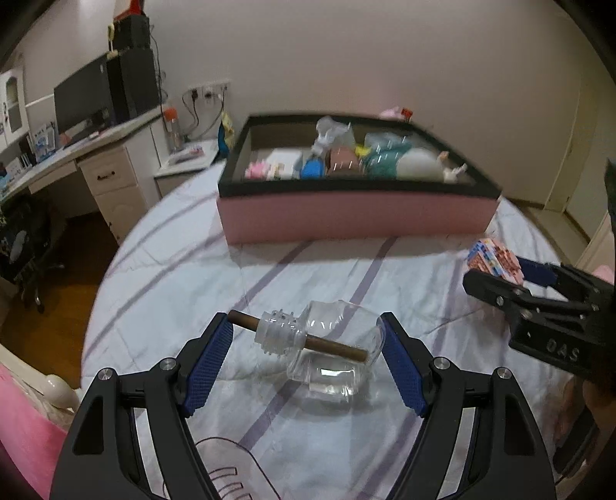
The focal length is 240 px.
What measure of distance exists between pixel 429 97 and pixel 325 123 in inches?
54.39

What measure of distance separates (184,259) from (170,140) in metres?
1.221

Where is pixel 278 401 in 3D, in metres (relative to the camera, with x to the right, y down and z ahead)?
(-0.013, 0.079, 0.108)

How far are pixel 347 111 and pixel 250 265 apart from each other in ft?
4.363

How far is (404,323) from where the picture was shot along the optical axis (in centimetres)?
14.3

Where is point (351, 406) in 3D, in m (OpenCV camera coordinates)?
(0.026, 0.081, 0.105)

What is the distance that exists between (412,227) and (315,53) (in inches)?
49.29

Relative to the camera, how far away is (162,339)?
0.128 meters

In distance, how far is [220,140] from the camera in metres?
1.045

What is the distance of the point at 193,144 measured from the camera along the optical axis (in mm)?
1117

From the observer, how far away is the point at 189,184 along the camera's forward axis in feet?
0.889

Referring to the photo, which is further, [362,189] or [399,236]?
[399,236]

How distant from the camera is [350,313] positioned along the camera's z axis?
0.383 ft

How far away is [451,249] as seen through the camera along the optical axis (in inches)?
7.65

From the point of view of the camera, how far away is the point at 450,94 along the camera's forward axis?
1066mm

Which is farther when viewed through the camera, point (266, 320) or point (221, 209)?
point (221, 209)

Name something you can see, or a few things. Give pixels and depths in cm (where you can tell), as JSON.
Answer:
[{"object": "bed", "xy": [308, 277], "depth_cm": 17.0}, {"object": "glass bottle", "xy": [327, 353]}]

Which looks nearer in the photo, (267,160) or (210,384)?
(210,384)
